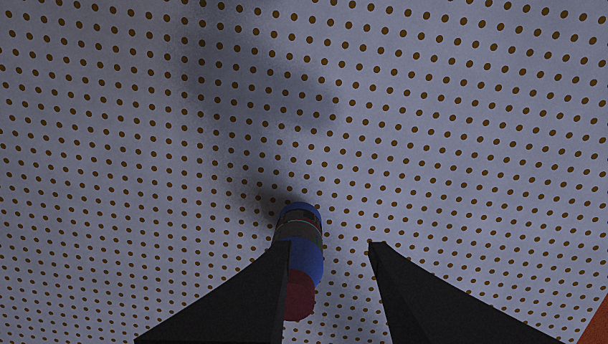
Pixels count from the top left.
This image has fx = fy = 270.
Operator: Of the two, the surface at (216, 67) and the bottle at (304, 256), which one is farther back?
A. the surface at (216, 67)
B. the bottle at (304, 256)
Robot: A.
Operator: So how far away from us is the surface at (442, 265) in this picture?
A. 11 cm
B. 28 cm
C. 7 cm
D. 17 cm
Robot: B.
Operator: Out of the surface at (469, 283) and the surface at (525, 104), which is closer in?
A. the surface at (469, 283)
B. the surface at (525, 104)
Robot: B.
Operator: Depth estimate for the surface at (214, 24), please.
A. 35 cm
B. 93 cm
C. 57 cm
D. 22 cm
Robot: D.
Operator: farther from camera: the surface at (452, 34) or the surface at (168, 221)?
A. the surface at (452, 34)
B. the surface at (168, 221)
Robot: B.
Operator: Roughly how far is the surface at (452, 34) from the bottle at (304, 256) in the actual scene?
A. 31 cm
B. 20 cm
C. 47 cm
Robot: B.
